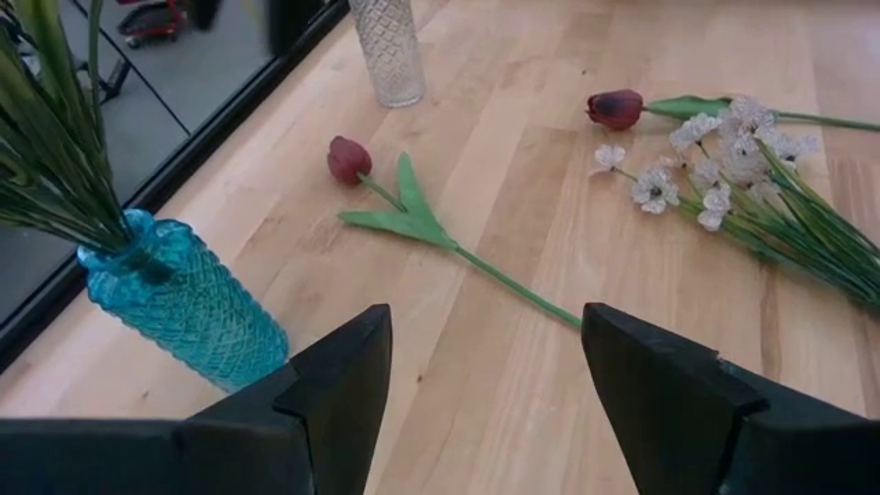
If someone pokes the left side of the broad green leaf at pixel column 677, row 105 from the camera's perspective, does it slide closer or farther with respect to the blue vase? farther
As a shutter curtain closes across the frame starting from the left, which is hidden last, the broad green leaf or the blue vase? the broad green leaf
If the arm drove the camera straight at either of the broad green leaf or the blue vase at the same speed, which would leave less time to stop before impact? the blue vase
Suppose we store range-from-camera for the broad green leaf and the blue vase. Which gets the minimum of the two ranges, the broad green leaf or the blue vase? the blue vase
